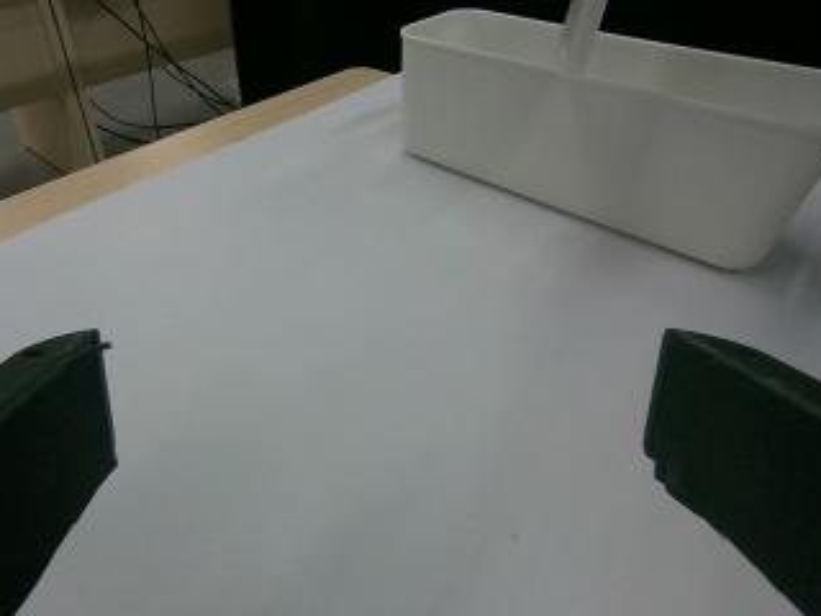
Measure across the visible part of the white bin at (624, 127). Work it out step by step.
Actual span ≈ 26.2 cm
Opposite edges: (401, 56), (816, 180)
Apparent span = √((816 − 401)² + (180 − 56)²) = 433 px
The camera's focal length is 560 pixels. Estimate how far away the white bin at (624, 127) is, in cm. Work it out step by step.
Distance from the camera = focal length × actual span ÷ apparent span = 560 × 26.2 ÷ 433 = 33.9 cm
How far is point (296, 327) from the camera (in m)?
0.308
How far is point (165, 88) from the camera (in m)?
2.109
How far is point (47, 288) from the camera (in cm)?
33.3
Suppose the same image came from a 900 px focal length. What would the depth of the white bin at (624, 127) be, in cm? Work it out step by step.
Distance from the camera = focal length × actual span ÷ apparent span = 900 × 26.2 ÷ 433 = 54.5 cm
